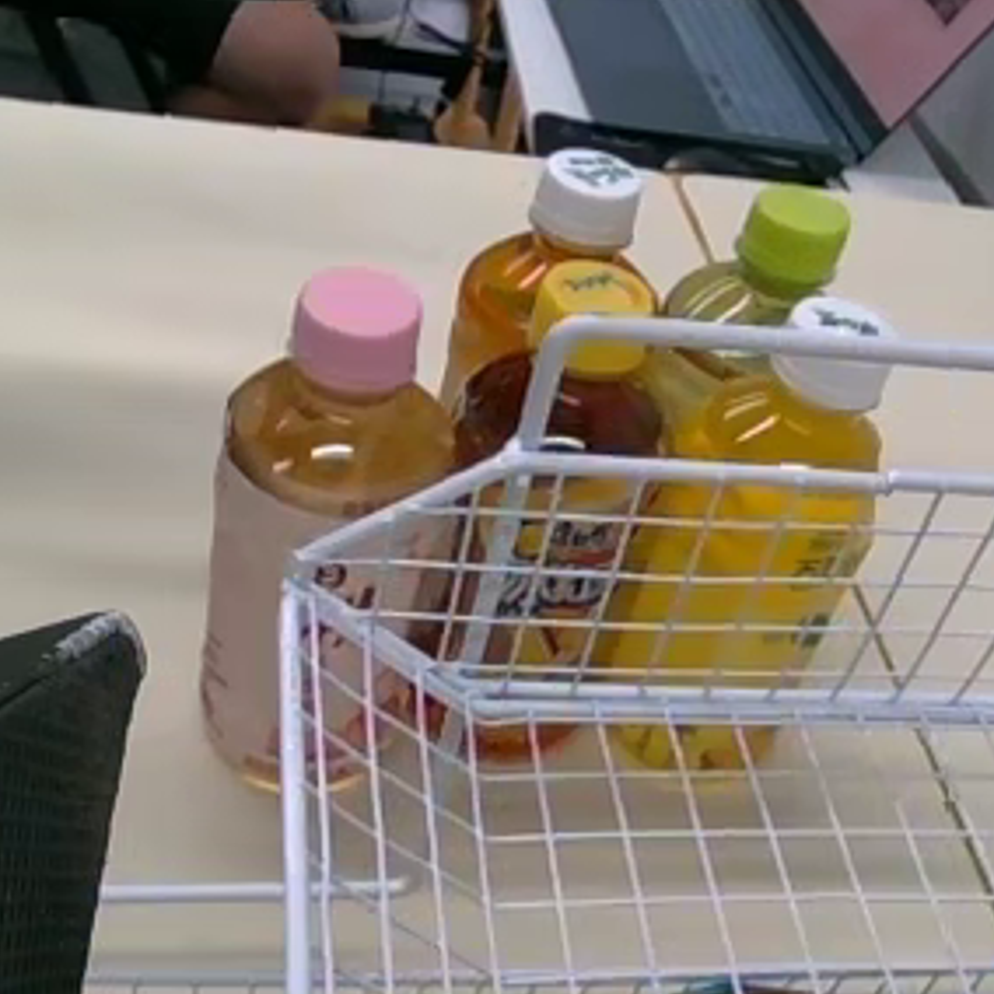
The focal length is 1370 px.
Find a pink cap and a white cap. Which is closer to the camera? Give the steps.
Pink cap: pixel (355, 327), depth: about 33.0 cm
White cap: pixel (589, 190), depth: about 40.1 cm
Compare the depths: 33.0 < 40.1
Closer: pink cap
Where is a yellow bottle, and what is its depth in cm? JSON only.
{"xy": [715, 624], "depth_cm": 37.1}
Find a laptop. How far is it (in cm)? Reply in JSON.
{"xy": [799, 68], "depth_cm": 127.1}
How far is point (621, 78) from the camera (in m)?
1.189
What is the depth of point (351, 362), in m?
0.333
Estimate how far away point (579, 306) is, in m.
0.358
